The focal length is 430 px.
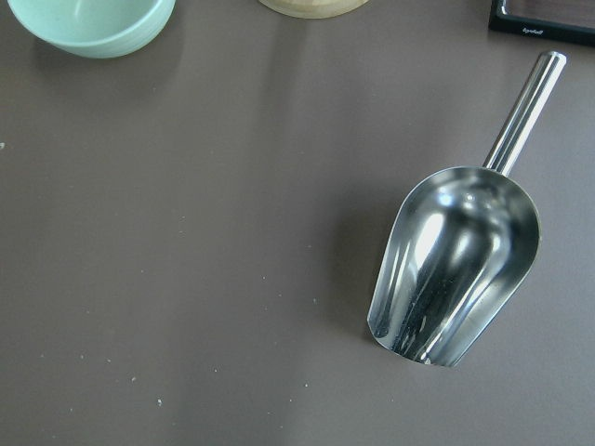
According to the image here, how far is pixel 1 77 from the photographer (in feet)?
1.24

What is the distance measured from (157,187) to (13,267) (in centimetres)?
13.4

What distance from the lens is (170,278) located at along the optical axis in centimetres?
34.3

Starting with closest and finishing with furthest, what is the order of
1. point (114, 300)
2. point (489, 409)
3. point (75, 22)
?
1. point (489, 409)
2. point (114, 300)
3. point (75, 22)

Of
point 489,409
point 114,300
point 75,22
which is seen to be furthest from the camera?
point 75,22

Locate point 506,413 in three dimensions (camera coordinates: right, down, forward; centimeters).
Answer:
(15.3, 14.2, 31.6)

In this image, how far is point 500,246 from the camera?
307 millimetres

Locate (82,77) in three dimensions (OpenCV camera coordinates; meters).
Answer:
(-0.189, -0.126, 0.374)

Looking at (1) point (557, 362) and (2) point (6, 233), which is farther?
(2) point (6, 233)

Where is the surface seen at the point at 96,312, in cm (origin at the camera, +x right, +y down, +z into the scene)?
(-16.1, 7.2, 34.2)

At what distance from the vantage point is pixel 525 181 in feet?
1.12

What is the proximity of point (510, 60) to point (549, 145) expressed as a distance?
0.08 m

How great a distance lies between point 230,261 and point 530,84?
0.26 m

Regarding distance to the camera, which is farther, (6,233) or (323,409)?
(6,233)

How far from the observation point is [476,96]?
35.5 cm

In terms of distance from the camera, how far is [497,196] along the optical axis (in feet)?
0.99

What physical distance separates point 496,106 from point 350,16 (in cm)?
14.5

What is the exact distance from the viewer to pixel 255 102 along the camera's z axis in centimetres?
36.3

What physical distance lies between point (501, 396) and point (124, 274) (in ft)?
1.00

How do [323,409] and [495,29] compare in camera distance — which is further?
[495,29]

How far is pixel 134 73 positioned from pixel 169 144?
0.07 meters

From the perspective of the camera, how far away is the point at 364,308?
33.3cm

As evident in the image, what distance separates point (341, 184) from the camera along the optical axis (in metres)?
0.35
